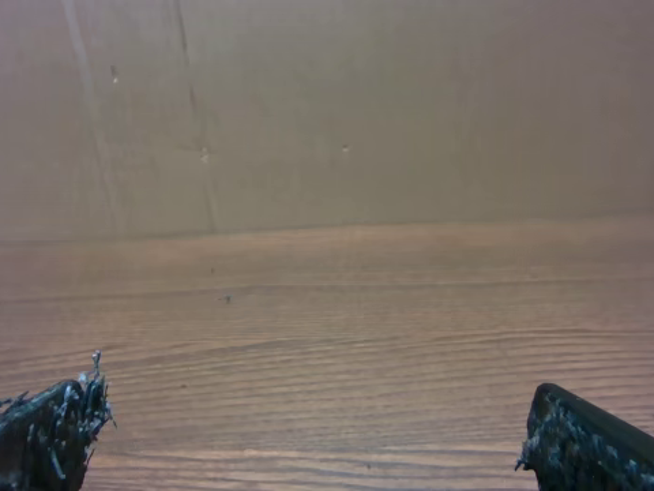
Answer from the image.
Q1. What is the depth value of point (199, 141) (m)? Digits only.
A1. 0.593

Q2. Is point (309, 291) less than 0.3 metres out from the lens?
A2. no

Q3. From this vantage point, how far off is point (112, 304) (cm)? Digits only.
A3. 48.9

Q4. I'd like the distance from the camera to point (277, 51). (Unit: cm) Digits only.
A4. 54.4

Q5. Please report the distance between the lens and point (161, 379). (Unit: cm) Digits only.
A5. 37.4

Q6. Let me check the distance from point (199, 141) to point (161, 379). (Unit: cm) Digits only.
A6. 33.8

